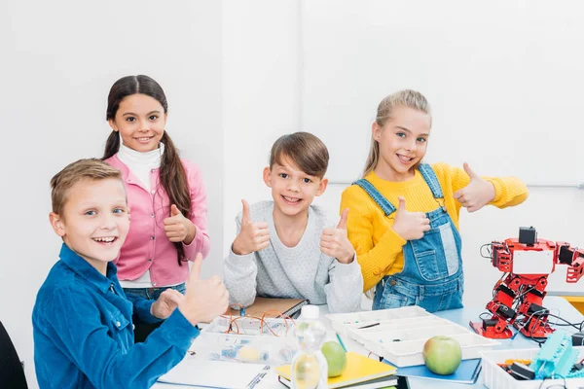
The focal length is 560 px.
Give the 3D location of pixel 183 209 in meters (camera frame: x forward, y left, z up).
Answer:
(2.10, 0.41, -0.06)

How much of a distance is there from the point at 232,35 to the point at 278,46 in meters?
0.51

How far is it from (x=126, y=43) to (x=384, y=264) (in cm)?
152

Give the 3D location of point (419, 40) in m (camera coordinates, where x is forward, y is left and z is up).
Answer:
(2.95, -0.67, 0.81)

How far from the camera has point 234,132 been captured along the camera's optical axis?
2.64 m

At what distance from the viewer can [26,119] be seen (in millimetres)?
2551

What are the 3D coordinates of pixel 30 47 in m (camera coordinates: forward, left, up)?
(2.53, 1.18, 0.67)

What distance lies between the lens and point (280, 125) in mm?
3053

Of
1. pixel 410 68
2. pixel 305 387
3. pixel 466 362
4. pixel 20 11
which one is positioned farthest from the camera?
pixel 410 68

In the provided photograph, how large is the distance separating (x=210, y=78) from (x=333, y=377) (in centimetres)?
161

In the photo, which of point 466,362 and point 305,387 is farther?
point 466,362

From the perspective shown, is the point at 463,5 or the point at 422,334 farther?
the point at 463,5

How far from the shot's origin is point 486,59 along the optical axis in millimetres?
2900

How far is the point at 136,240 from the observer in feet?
6.59

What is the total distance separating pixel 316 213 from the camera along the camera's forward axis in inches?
81.0

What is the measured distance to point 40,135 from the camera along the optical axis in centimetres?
256

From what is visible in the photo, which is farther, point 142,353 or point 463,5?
point 463,5

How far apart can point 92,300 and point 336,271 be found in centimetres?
84

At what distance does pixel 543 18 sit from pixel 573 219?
104 centimetres

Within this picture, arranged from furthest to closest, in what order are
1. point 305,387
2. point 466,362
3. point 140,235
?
point 140,235 > point 466,362 > point 305,387

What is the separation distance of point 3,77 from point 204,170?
1.01 meters

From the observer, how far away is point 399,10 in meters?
2.96

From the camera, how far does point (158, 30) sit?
99.0 inches
